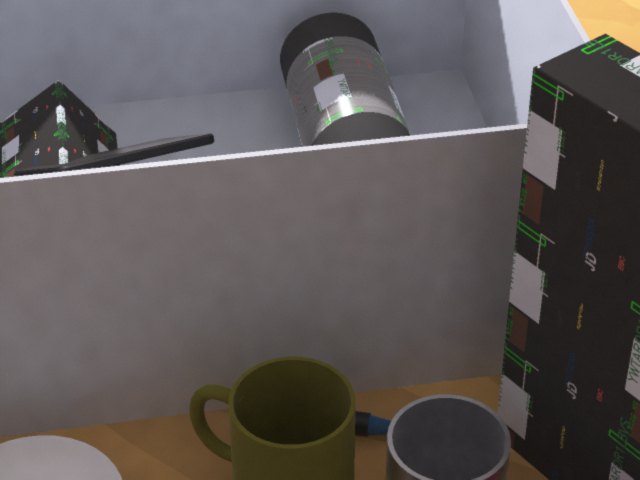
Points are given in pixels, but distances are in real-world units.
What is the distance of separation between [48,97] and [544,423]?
1.594 ft

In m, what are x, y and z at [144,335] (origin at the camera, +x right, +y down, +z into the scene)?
(-0.118, 0.064, 1.002)

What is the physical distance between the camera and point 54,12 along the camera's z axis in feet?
4.21

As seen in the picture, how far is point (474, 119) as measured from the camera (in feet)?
4.36

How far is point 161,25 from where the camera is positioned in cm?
130.8

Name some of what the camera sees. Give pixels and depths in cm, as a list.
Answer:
- phone (125, 154): 111.7 cm

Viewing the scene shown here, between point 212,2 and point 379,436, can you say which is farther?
point 212,2

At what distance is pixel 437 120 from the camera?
1.33 metres

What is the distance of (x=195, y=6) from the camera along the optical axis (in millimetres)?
1302

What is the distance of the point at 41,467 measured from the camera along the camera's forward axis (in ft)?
3.29

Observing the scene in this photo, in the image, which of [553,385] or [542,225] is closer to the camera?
[542,225]

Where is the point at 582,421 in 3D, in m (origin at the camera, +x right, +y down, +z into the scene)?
(0.167, 0.116, 0.946)

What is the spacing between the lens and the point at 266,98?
1.36m

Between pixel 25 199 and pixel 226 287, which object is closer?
pixel 25 199

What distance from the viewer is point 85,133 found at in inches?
46.75

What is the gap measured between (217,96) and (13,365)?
1.425 feet

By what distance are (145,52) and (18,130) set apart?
175 millimetres

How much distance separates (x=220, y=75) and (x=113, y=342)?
416 mm
